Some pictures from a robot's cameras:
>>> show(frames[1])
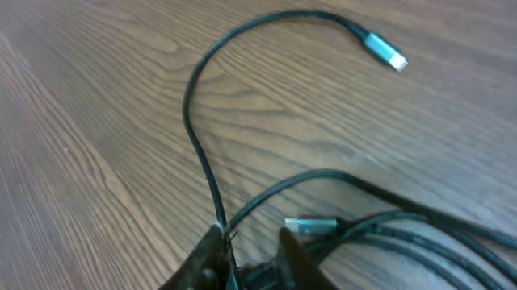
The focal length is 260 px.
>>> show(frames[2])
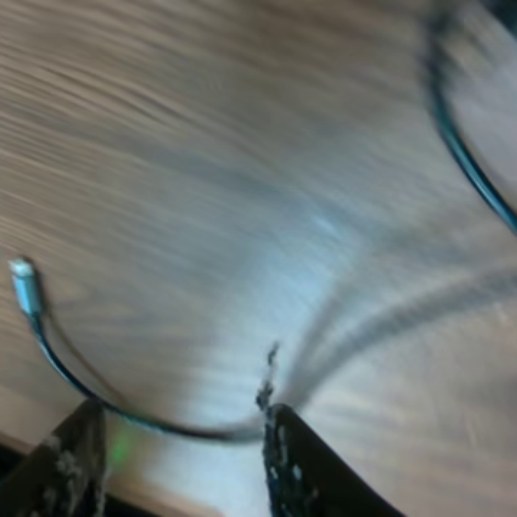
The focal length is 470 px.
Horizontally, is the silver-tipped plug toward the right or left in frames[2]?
left
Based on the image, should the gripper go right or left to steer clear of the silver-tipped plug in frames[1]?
left
